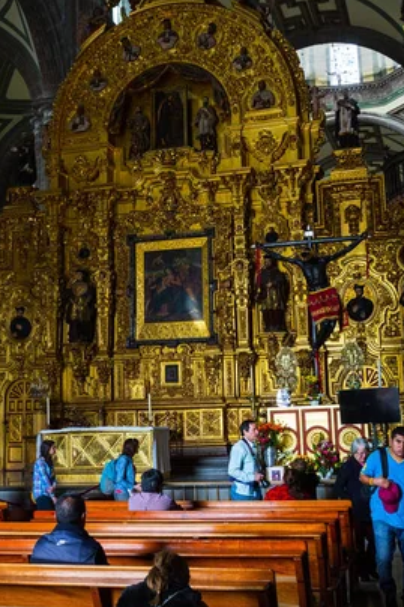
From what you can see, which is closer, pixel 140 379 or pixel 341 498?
pixel 341 498

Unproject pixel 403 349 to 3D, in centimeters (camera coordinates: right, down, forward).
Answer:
(353, 80, 1433)

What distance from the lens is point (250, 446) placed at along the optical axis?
8.32 meters

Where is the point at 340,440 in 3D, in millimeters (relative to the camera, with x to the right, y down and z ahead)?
(2124, 2111, 12578)

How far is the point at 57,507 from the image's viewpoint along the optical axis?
4345mm

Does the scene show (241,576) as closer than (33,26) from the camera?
Yes

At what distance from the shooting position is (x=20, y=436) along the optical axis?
1584 cm

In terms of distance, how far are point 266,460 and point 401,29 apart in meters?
19.6

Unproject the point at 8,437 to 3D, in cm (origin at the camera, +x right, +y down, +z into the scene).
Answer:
(-378, 262, 1587)

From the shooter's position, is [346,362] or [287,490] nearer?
[287,490]

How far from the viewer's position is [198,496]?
40.4 feet

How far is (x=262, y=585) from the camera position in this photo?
3.60 meters

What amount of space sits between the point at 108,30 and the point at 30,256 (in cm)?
512

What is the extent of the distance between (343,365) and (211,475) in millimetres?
3044

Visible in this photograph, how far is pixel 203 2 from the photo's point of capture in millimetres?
16704

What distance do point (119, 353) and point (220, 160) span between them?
14.2 feet

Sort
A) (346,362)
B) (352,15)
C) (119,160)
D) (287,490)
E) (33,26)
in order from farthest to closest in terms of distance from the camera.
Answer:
1. (352,15)
2. (33,26)
3. (119,160)
4. (346,362)
5. (287,490)

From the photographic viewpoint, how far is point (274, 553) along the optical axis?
4.60 m

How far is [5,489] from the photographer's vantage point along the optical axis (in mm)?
13154

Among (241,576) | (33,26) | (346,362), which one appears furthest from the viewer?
(33,26)

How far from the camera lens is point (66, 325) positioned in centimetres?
1625

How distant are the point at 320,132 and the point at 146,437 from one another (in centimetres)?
693

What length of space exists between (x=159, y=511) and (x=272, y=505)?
37.5 inches
